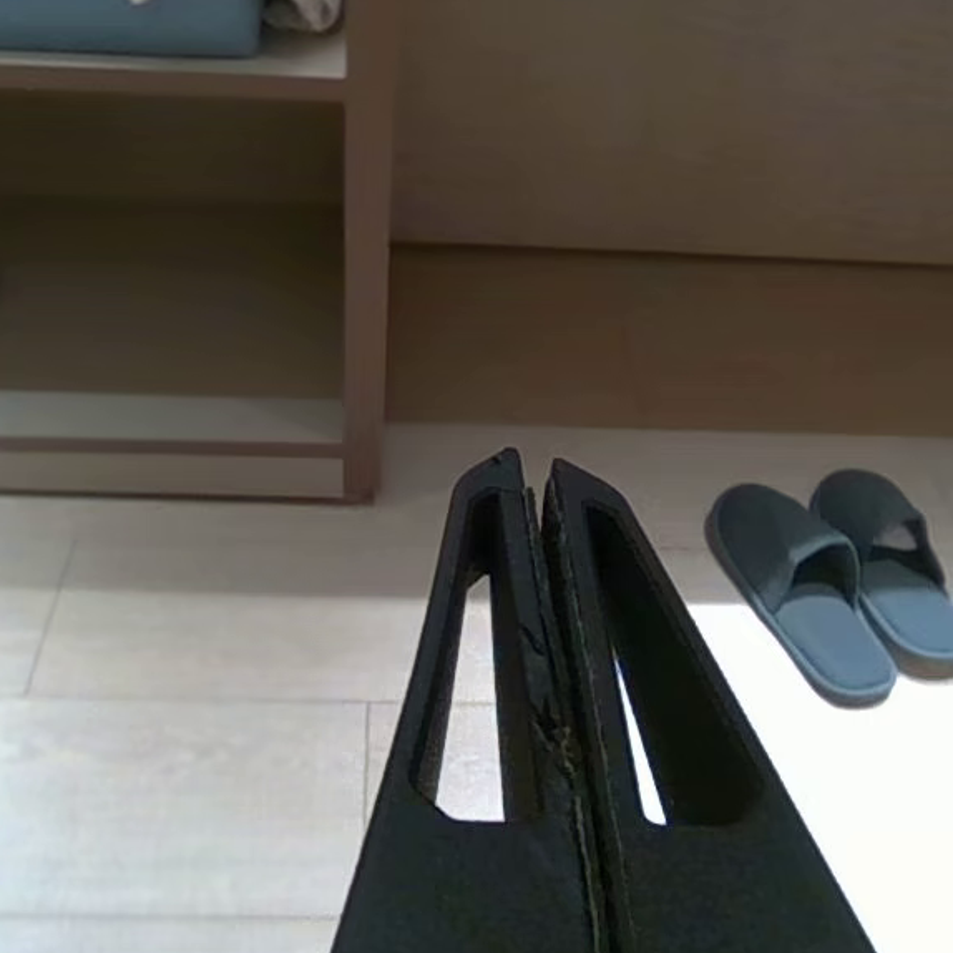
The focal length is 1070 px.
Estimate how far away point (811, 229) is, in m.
1.47
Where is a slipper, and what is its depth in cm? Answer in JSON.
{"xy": [791, 562], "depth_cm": 99.0}
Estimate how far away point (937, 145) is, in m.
1.39
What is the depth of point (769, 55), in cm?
131.3
